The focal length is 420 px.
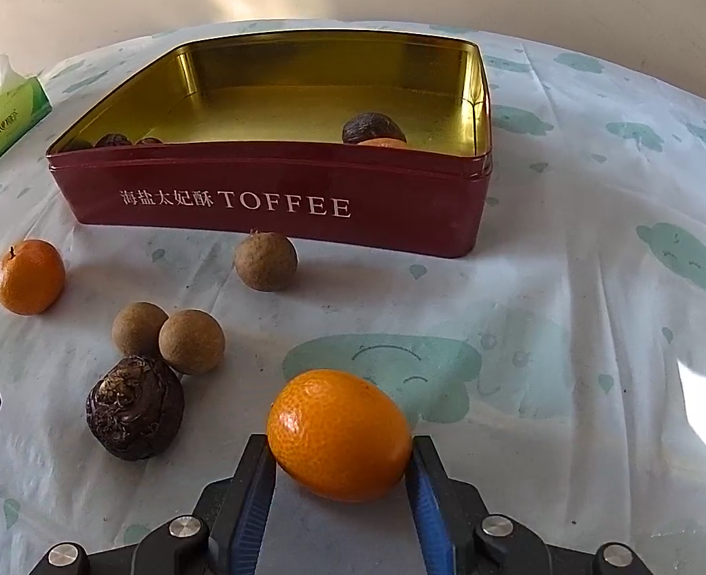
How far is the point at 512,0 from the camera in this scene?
0.465 m

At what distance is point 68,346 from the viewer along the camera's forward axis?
157mm

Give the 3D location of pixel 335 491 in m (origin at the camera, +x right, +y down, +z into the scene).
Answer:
(-0.004, 0.052, 0.098)

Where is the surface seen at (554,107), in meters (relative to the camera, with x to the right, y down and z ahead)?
(0.161, -0.149, 0.289)

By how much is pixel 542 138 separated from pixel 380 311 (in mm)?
187

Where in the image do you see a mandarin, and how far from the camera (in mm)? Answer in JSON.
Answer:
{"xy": [340, 435], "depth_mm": 97}

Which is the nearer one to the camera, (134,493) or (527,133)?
(134,493)

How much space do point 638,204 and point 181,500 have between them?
0.915 ft

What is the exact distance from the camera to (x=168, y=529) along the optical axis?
0.227 ft

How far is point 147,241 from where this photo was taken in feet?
0.646

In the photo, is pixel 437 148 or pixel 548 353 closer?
pixel 548 353

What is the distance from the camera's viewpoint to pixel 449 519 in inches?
3.00

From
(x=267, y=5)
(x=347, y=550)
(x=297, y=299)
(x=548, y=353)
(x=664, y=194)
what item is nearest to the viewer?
(x=347, y=550)

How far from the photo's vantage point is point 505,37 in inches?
16.61

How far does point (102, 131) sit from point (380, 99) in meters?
0.195

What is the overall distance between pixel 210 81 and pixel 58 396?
281 millimetres

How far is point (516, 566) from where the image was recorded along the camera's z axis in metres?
0.060

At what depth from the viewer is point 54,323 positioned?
16.7cm
